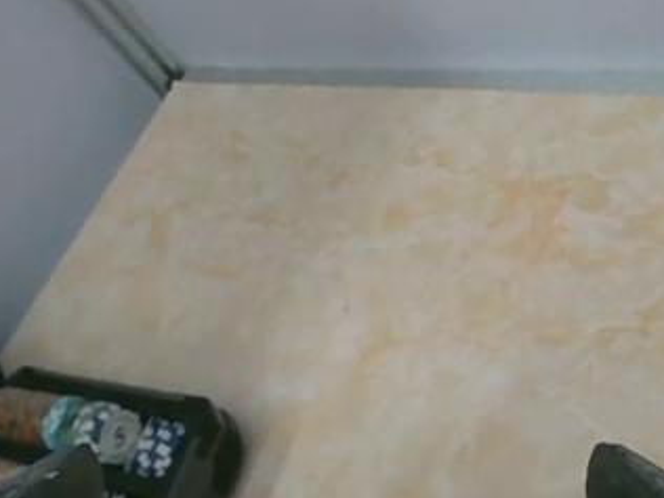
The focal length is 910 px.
The 3D distance between point (169, 185) and point (444, 370) comes to 14 inches.
Point (444, 370) sits 21 inches from the camera.
Relative to point (448, 366), point (169, 185) is further back by 10 inches.
Between point (125, 391) and point (536, 412), the greater distance from the camera belongs to point (125, 391).
The segment joining point (448, 366) and point (484, 74) has a length of 10 inches.
Of point (316, 446) and point (484, 74), the one sitting further away is point (484, 74).
